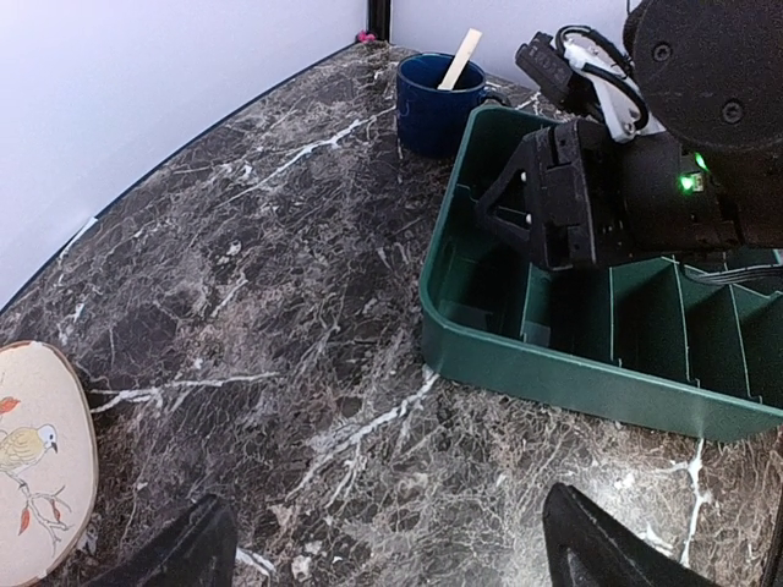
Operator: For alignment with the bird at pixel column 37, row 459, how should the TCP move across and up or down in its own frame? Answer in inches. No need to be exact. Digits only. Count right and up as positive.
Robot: [-10, -5]
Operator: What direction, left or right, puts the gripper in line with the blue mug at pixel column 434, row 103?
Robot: right
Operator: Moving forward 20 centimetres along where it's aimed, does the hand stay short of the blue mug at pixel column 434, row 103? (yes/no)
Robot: yes
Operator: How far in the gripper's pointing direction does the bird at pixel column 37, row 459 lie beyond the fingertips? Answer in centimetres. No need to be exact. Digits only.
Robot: 9
